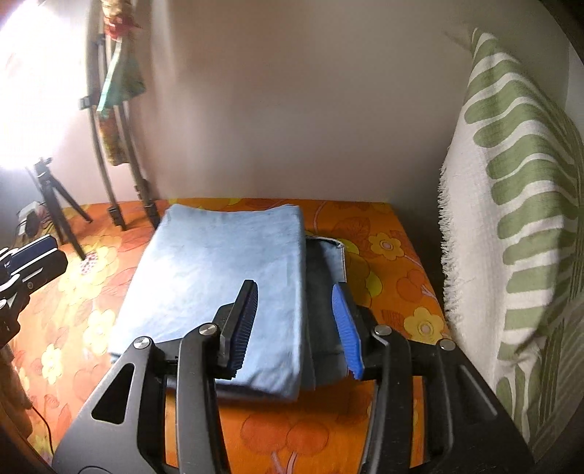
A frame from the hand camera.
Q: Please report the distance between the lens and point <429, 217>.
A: 420 mm
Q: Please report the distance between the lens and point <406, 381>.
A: 49 mm
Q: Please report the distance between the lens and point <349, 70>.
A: 258 mm
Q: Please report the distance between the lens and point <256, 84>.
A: 279 mm
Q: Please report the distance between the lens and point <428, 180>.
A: 364 mm
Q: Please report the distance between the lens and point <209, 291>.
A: 226 mm
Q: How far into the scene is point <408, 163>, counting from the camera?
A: 349 mm
